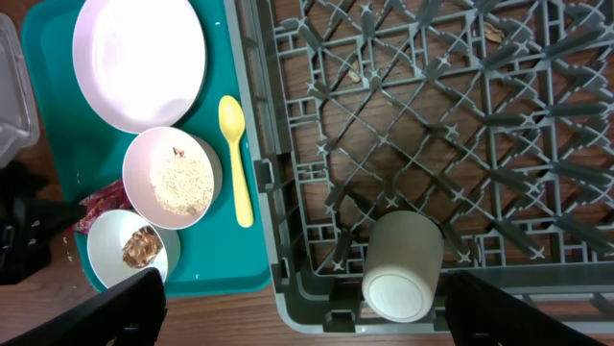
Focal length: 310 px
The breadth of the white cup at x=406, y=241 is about 0.061 m.
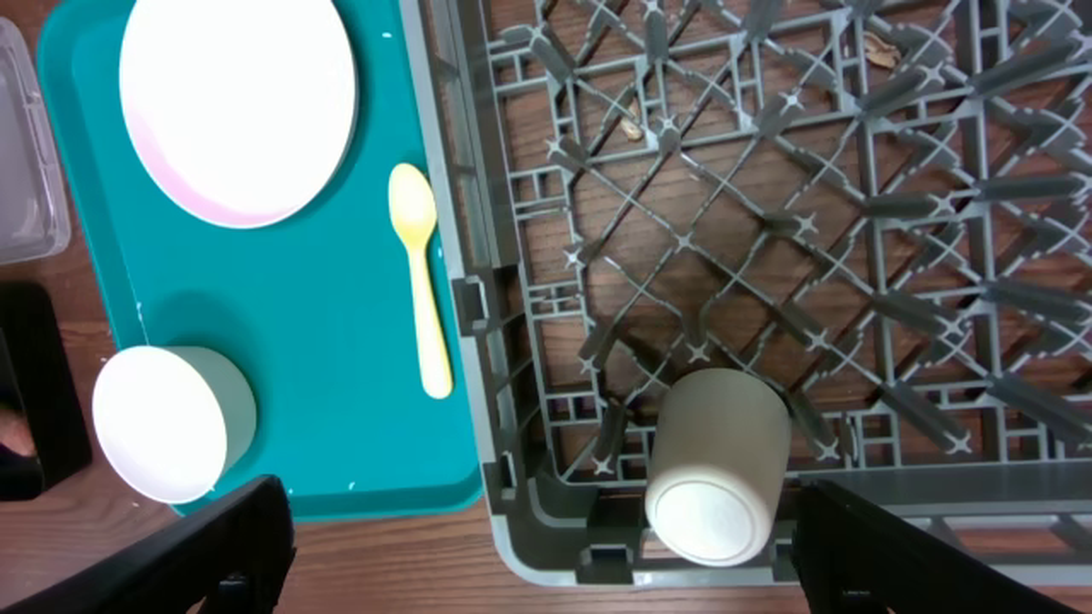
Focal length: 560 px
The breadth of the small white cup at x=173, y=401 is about 0.116 m.
